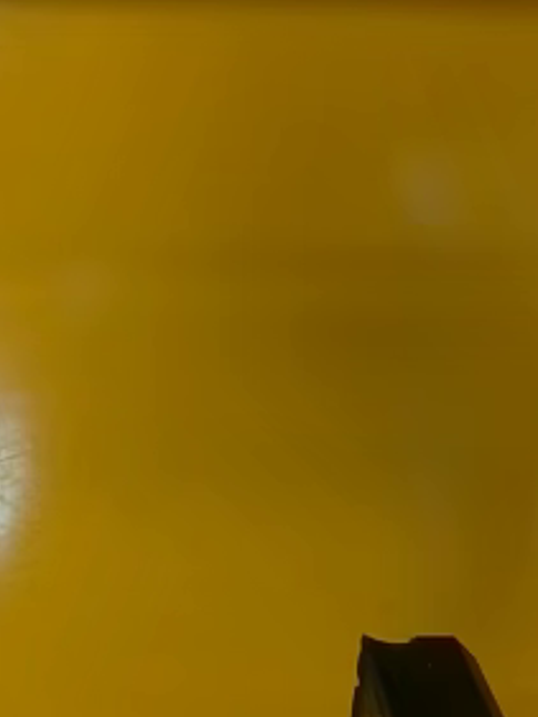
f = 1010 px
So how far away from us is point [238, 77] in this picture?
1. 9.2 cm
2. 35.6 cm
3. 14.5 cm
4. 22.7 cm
4.
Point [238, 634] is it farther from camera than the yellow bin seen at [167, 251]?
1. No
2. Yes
2.
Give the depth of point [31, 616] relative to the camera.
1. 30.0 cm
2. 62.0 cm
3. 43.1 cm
1.
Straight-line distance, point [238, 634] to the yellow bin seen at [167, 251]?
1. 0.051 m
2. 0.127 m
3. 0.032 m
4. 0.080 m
2.
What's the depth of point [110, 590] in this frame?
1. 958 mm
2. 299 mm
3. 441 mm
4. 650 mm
2.
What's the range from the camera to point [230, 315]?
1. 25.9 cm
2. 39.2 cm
1.
